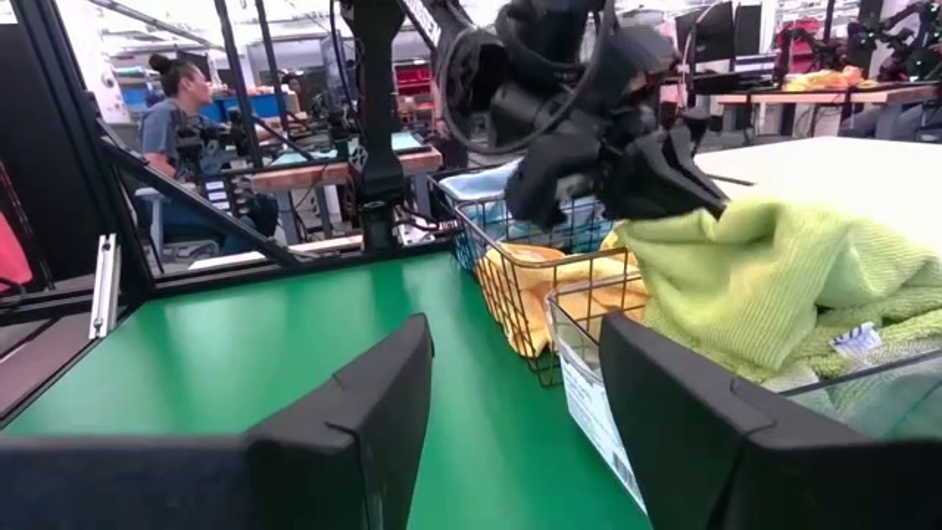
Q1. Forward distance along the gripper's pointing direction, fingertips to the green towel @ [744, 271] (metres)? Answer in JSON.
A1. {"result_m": 0.141}

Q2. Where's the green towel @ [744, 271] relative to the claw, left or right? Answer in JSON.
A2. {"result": "right"}

